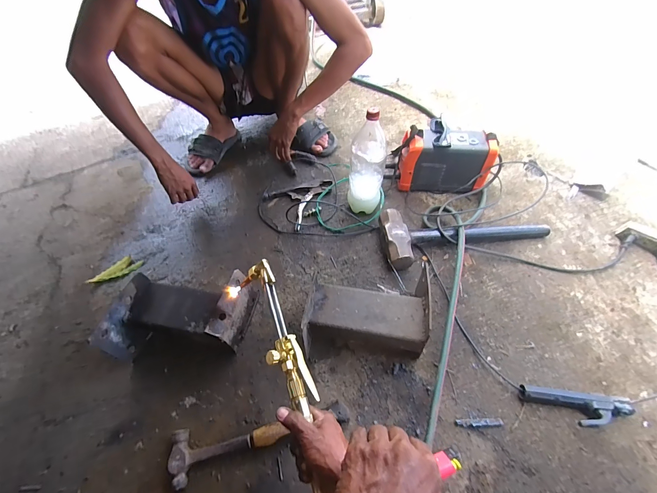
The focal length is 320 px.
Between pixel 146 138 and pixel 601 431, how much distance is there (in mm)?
1134

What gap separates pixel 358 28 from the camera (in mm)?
741

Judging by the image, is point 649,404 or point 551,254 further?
point 551,254

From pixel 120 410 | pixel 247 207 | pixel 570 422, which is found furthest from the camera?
pixel 247 207

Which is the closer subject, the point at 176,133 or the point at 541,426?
the point at 541,426

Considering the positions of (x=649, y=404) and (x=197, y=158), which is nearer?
(x=649, y=404)

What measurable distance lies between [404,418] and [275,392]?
261 mm

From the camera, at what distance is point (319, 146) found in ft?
3.481

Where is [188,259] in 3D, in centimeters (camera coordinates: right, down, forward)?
(-38.3, 3.4, 86.1)

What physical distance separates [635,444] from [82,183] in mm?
1557

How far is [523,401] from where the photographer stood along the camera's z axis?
601mm

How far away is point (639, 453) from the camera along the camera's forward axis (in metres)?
0.545

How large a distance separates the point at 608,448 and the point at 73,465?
3.152 feet

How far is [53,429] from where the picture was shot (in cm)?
62.1

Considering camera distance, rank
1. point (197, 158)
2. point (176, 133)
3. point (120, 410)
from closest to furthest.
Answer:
point (120, 410) < point (197, 158) < point (176, 133)

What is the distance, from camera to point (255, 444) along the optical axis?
57.4 cm

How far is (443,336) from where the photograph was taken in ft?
2.231

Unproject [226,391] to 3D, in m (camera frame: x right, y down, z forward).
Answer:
(-0.212, 0.301, 0.654)

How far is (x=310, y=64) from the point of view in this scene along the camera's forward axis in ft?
4.826

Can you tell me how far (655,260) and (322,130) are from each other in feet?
3.264

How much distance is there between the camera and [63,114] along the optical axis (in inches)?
52.74

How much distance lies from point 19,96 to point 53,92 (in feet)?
0.394

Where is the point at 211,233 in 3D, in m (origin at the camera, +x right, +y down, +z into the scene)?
(-0.336, -0.037, 0.909)
